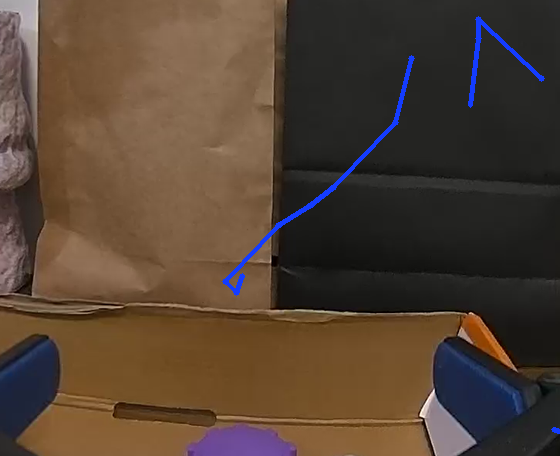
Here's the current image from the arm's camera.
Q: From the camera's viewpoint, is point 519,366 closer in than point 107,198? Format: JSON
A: {"answer": true}
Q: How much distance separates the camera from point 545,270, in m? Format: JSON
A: {"answer_m": 0.357}
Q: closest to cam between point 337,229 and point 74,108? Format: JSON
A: {"answer": "point 337,229"}
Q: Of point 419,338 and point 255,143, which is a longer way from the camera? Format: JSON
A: {"answer": "point 255,143"}
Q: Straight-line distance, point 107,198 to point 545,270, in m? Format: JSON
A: {"answer_m": 0.325}
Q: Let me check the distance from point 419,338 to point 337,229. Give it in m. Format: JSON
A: {"answer_m": 0.101}
